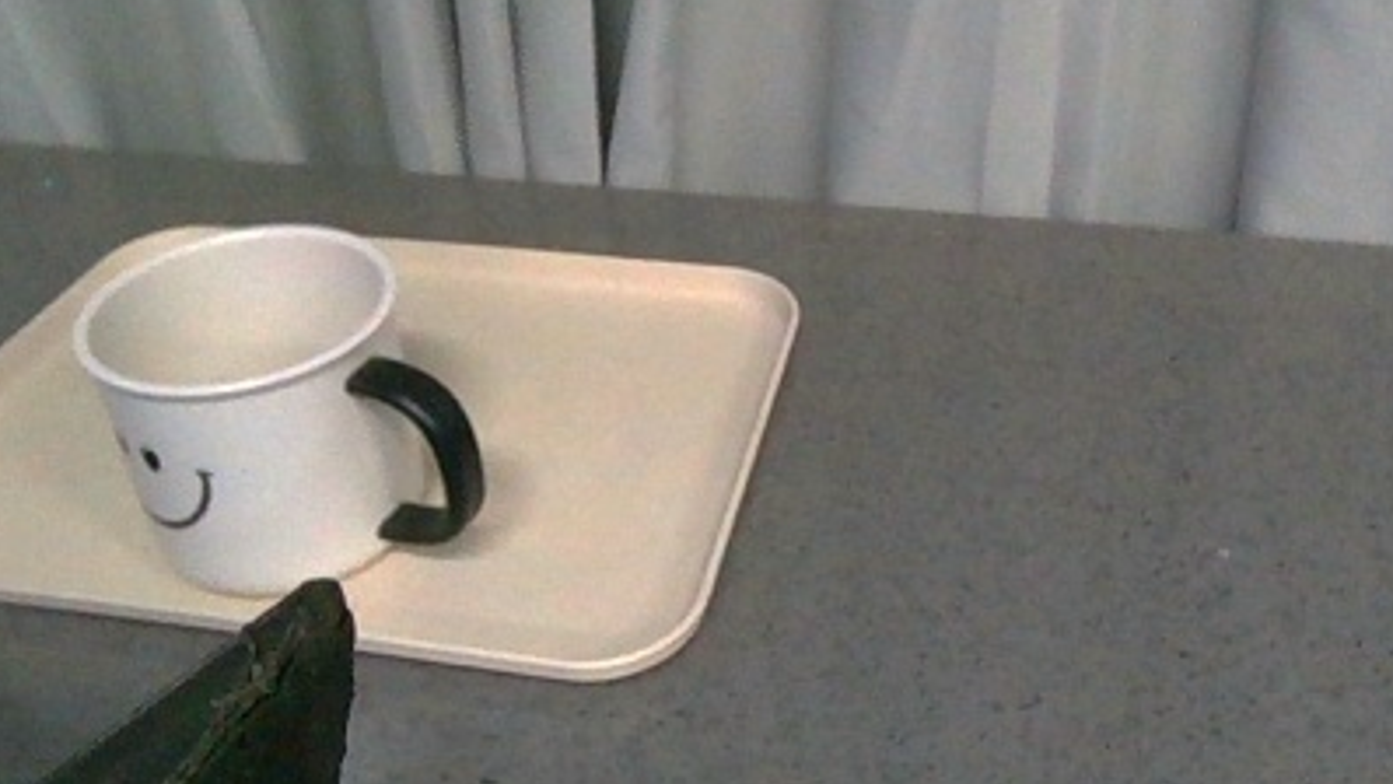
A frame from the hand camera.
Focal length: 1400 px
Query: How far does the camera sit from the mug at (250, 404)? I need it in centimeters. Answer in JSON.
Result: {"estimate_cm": 39.7}
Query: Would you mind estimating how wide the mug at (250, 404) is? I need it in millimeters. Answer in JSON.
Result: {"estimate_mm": 89}
